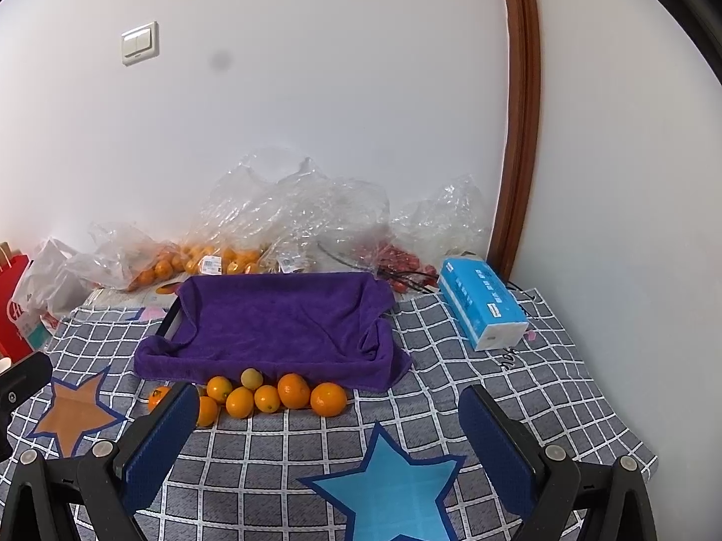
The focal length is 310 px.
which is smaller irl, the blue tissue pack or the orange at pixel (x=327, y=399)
orange

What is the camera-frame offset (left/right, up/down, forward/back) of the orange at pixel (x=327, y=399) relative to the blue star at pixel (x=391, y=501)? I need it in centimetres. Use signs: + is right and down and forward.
(-6.1, -8.3, 8.2)

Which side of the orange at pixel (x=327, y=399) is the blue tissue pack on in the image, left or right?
right

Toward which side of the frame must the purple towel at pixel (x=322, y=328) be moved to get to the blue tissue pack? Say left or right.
right

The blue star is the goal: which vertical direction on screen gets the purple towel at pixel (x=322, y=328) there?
down

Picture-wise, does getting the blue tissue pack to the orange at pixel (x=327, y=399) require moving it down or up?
down

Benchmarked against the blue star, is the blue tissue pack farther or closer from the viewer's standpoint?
farther

